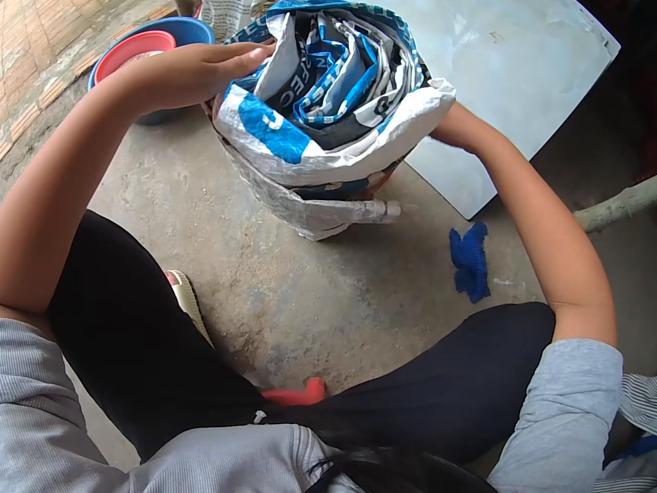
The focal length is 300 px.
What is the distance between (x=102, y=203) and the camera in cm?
65.2

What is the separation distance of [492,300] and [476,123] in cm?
56.3

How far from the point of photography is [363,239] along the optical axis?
711 mm

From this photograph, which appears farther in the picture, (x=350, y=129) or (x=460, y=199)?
(x=460, y=199)

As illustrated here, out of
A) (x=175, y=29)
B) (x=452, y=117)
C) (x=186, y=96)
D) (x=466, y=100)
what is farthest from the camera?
(x=175, y=29)

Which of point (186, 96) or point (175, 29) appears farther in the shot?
point (175, 29)

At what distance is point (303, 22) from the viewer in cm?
24.4

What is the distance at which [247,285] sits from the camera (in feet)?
2.198

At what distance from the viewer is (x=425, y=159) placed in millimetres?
738

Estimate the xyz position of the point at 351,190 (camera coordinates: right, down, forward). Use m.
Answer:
(0.020, -0.048, 0.262)

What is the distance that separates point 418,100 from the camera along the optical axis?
6.92 inches

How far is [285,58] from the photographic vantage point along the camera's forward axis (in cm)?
22.3

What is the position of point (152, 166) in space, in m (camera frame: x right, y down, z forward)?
(-0.468, -0.215, 0.695)

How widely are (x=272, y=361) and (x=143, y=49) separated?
92.8 cm

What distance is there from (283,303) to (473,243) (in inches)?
19.45

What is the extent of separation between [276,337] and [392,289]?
0.947ft

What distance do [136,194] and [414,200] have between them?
0.722m

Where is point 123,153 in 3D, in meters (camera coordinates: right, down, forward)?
(-0.578, -0.262, 0.688)

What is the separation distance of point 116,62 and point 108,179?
1.196 ft

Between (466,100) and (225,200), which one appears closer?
(466,100)

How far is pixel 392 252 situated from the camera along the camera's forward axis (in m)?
0.712

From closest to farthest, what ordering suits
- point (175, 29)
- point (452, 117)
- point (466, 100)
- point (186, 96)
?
point (186, 96) < point (452, 117) < point (466, 100) < point (175, 29)

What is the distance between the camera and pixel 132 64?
0.504 feet
